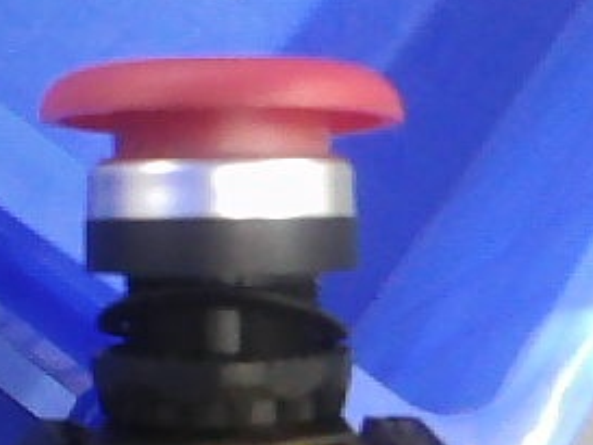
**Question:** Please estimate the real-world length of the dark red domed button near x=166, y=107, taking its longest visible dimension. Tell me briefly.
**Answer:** It comes to about 38 mm.

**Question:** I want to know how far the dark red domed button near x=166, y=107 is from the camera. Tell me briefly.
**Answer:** Approximately 104 mm.

